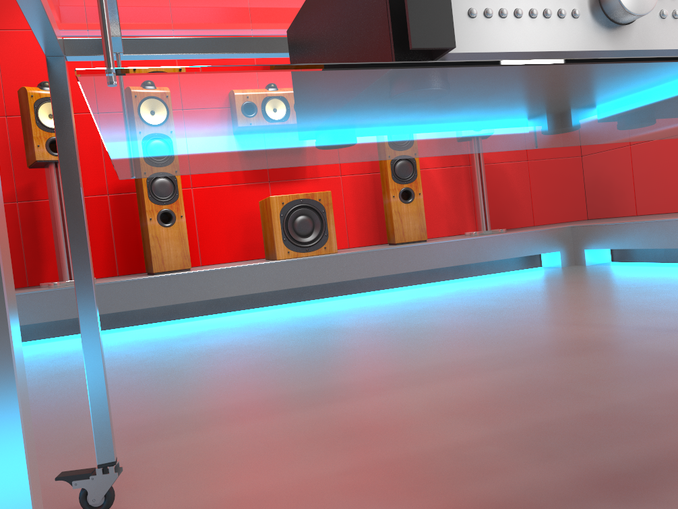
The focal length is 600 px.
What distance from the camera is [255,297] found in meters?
3.32

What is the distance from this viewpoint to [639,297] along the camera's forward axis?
223 cm

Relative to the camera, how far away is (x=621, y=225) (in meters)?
3.32

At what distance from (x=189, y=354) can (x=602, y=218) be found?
3.59m

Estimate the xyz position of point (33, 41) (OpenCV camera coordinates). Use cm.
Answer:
(-180, -125, 352)

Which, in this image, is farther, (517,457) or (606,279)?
(606,279)

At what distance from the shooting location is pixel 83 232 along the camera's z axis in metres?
0.84

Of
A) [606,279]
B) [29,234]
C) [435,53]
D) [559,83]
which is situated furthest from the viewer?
[29,234]

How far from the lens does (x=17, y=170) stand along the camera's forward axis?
3.50m

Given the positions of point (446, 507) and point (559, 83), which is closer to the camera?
point (559, 83)

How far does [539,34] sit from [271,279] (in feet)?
8.91

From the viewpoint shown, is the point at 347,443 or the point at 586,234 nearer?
the point at 347,443

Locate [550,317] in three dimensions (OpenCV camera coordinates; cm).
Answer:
(71, 21, 202)

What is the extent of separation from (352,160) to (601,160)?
409cm

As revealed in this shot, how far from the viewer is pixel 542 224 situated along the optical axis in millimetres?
4582

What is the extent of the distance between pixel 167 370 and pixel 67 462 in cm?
76

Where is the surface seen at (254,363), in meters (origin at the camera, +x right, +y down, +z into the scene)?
(-0.26, 0.33, 1.81)

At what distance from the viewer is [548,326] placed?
6.13 feet

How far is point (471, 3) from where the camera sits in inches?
19.0

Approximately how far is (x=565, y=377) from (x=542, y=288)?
1.60m

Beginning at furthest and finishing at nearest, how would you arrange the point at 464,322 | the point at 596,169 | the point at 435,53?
the point at 596,169, the point at 464,322, the point at 435,53

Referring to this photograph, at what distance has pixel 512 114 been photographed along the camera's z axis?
2.22 feet

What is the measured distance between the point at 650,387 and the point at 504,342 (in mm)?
569
